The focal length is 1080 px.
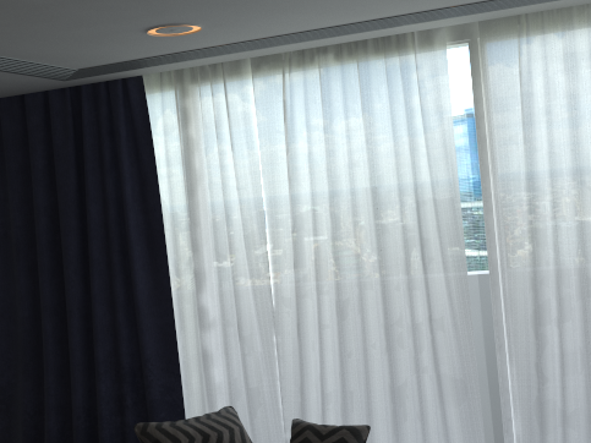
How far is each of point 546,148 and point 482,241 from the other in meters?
0.60

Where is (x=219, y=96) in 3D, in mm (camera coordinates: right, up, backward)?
(-427, 705, -6065)

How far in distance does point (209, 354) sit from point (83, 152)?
140 centimetres

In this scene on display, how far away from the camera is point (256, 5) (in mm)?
4525

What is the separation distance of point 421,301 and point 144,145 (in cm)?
182

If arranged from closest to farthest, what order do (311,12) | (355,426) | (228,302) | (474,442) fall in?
(311,12) < (355,426) < (474,442) < (228,302)

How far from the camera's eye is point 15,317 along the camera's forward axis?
6593mm

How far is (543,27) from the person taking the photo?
5355 mm

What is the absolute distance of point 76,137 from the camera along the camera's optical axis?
6.41 meters

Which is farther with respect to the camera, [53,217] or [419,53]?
[53,217]

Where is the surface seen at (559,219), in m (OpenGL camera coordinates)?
(1.30, 0.01, -5.37)

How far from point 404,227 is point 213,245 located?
1147mm

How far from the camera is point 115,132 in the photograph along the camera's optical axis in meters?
6.26

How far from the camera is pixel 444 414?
5630 millimetres

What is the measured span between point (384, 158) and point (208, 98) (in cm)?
110

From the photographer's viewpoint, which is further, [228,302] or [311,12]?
[228,302]

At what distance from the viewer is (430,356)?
5717mm

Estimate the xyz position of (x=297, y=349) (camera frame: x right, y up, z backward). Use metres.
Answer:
(0.01, -0.70, -5.96)

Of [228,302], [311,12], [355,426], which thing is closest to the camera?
[311,12]

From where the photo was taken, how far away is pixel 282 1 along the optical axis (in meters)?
4.50

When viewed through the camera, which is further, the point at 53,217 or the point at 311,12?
the point at 53,217

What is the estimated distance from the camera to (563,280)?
538 cm

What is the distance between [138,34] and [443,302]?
82.9 inches
